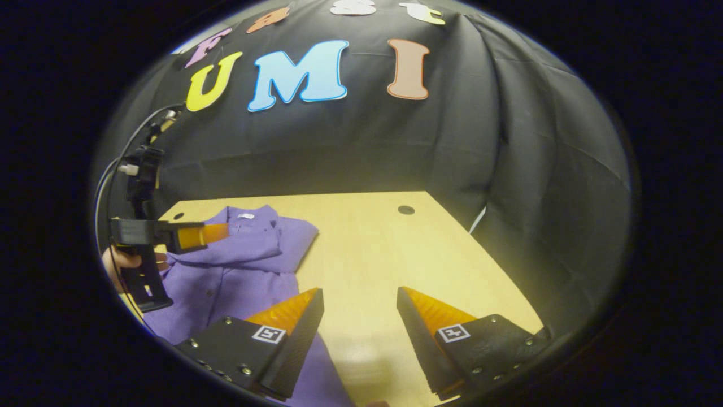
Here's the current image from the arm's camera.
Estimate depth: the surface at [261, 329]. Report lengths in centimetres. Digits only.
6.3
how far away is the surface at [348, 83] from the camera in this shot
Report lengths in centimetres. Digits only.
43.7
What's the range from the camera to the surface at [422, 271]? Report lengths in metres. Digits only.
0.316
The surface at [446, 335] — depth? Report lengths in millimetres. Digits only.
60
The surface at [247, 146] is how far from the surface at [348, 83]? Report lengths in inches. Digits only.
16.4
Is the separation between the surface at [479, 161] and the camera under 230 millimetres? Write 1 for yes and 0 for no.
0
